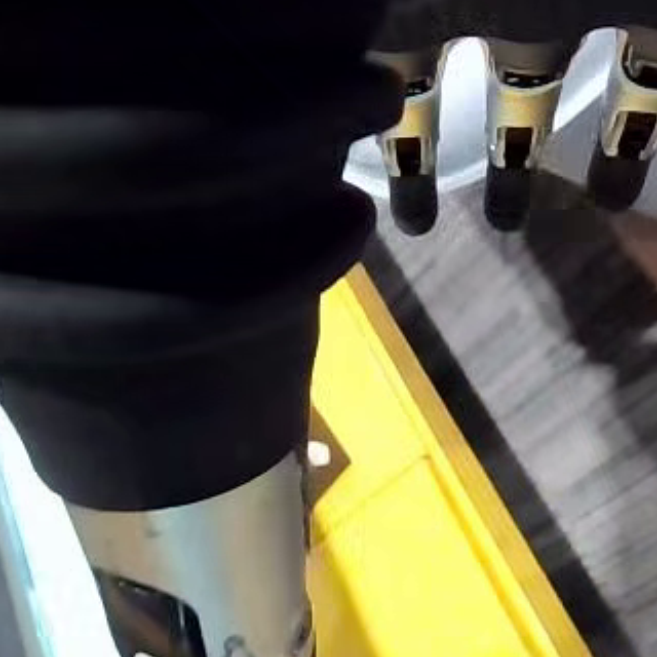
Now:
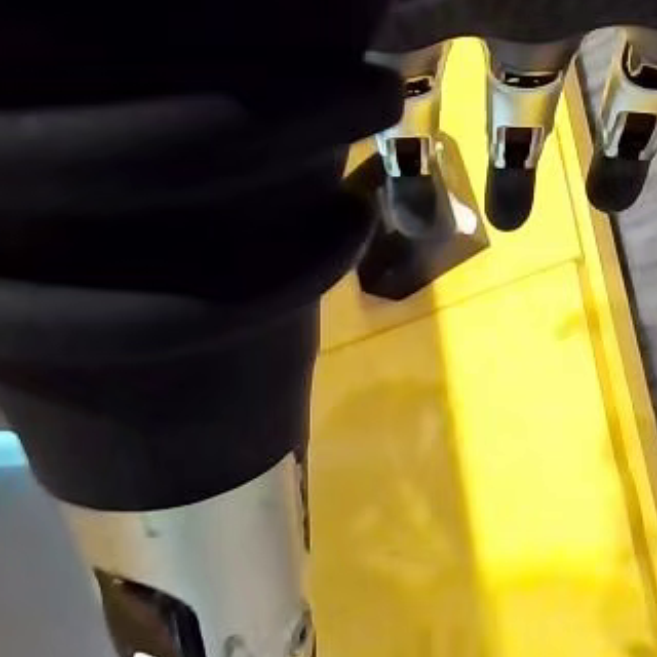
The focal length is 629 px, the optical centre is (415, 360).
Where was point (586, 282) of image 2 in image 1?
[437, 476]
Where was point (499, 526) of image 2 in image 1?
out of view
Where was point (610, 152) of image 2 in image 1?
on the gripper
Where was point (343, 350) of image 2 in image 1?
hidden
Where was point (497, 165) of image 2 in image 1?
on the gripper
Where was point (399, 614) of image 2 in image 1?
out of view
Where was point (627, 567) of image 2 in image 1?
out of view
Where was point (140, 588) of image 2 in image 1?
on the gripper
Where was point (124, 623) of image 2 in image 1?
on the gripper
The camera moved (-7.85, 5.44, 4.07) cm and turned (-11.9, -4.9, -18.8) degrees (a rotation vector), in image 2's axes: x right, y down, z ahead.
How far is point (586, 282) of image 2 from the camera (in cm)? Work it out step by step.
Same point in image 1: (437, 476)
Lens distortion: small
Without the rotation = (437, 476) rotated by (11.9, 4.9, 18.8) degrees = (472, 356)
Shift in x = 472 - 586 = -114 px
Pixels from centre = 472 - 415 = 57 px
Depth = (focal length * move right - pixels from centre * move ahead) / shift = (629 * (-7.85) - 57 * 4.07) / (-114) = (-4937.65 - 231.99) / (-114) = -5169.64 / (-114) = 45.3 cm
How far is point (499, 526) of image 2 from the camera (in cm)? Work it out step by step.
Same point in image 1: out of view, so can't triangulate
Estimated depth ~ 46.9 cm
